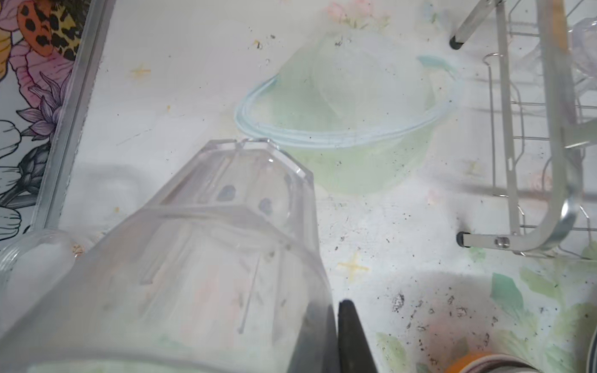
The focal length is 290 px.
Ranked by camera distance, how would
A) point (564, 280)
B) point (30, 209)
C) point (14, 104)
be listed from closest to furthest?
point (564, 280) < point (14, 104) < point (30, 209)

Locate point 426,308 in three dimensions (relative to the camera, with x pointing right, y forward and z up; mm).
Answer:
(139, 308, -121)

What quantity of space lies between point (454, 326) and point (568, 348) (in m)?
0.128

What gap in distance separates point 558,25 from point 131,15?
434 millimetres

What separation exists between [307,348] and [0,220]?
0.416m

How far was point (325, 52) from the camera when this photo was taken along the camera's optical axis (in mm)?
339

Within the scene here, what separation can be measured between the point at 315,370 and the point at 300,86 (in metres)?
0.306

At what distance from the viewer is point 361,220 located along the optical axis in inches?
12.59

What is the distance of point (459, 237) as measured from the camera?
0.312m

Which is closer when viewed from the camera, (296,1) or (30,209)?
(296,1)

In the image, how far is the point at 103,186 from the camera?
0.337 metres

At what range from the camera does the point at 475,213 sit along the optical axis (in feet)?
1.027

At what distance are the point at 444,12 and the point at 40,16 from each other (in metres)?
0.483

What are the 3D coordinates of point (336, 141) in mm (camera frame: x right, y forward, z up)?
(46, 329, 50)

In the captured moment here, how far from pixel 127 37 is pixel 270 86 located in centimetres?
17.8

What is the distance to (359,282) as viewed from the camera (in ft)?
1.031

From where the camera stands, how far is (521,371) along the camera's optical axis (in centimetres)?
21.9

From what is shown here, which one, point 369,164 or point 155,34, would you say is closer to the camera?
point 369,164

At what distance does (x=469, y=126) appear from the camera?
0.322 m

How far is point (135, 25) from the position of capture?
35.3 cm

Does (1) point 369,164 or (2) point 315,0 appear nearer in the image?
(1) point 369,164

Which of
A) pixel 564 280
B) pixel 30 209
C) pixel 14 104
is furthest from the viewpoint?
pixel 30 209

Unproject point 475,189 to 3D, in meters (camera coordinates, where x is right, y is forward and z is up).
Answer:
(0.209, 0.316, -0.002)
